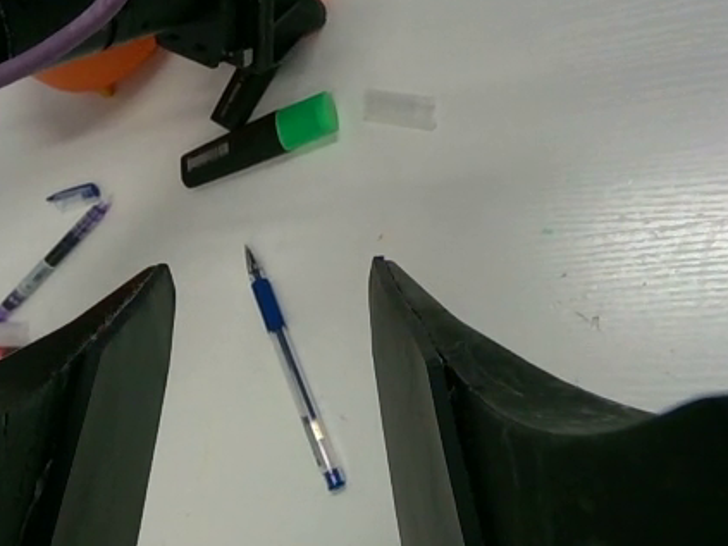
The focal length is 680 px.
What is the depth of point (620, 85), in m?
0.320
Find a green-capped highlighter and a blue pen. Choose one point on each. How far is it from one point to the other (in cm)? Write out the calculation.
Green-capped highlighter: pixel (303, 123), depth ≈ 38.4 cm
Blue pen: pixel (262, 288), depth ≈ 36.8 cm
Difference across the image ≈ 9.3 cm
Depth difference = 38.4 - 36.8 = 1.6 cm
Total distance = √(difference across the image² + depth difference²) = √(9.3² + 1.6²) = 9.4 cm
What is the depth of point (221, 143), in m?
0.411
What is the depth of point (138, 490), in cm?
11.3
